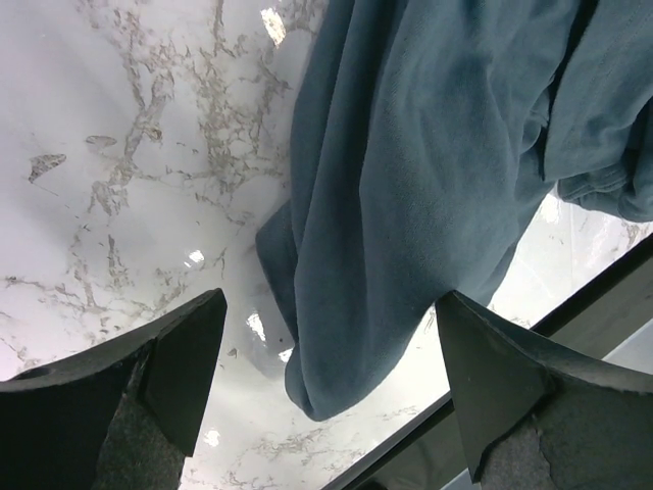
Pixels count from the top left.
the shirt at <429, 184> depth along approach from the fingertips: 16 mm
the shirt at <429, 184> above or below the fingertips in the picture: above
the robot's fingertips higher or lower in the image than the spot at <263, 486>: higher
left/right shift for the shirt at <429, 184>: 33 mm to the right
